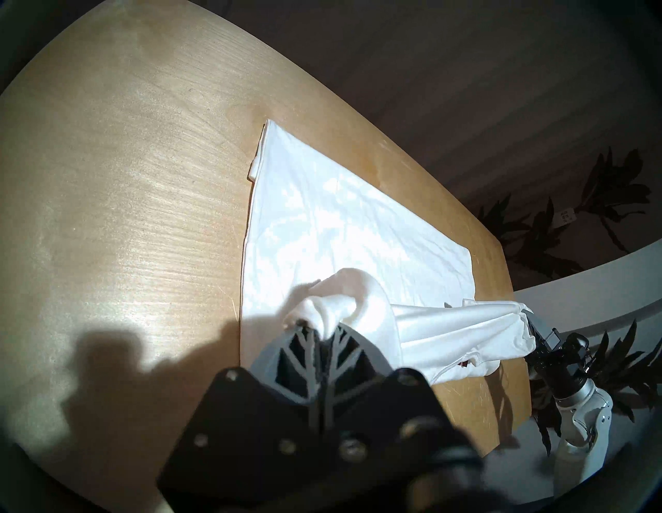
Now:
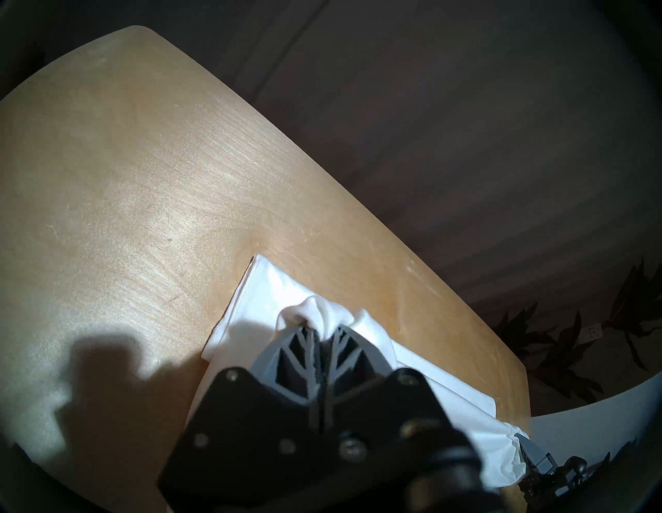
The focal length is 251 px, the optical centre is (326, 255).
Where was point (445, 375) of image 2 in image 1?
[422, 223]
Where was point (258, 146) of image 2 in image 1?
[248, 51]
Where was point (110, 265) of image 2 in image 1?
[176, 123]
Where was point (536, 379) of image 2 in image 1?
[517, 265]
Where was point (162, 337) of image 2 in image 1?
[221, 165]
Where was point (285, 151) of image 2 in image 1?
[267, 54]
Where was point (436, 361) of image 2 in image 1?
[413, 212]
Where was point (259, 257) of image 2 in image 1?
[269, 120]
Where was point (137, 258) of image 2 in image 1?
[192, 120]
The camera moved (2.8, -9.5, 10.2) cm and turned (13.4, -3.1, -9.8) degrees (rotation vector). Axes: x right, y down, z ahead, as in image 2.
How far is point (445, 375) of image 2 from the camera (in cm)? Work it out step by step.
Same point in image 1: (422, 223)
Lens distortion: too large to triangulate
Depth ≈ 34.5 cm
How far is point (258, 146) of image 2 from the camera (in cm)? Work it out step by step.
Same point in image 1: (248, 51)
Lens distortion: too large to triangulate
Depth ≈ 27.0 cm
